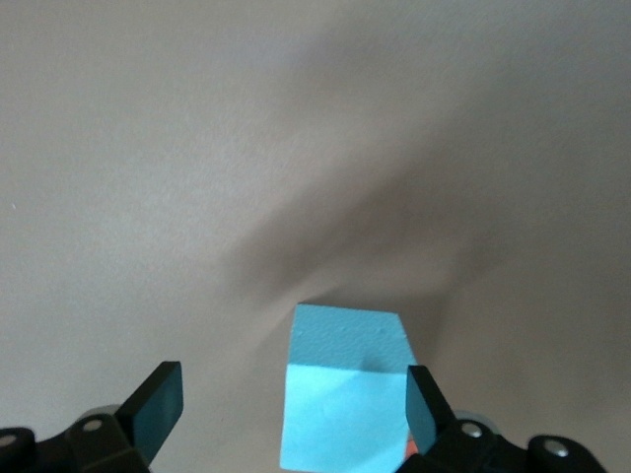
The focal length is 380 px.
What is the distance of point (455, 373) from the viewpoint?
0.764 ft

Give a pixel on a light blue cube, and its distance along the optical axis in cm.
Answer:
(346, 383), 17.0 cm

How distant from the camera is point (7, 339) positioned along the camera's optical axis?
23.3cm

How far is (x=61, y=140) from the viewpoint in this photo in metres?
0.20

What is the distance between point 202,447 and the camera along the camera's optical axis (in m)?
0.26

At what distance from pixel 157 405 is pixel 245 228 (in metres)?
0.10

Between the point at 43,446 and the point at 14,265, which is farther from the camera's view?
the point at 14,265

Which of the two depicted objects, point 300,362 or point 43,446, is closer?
point 43,446

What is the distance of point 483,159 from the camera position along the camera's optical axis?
19.6cm

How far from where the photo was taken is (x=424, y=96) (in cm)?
18.8

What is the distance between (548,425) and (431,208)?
166mm

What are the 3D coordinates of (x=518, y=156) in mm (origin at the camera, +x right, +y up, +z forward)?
(102, 43, 195)

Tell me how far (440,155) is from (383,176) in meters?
0.03

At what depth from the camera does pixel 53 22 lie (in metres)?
0.18

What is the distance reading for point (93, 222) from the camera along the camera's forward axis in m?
0.21

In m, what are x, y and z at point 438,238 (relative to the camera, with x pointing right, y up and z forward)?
(0.065, 0.001, 0.208)

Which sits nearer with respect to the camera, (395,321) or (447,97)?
(447,97)

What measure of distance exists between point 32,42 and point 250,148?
0.379 ft
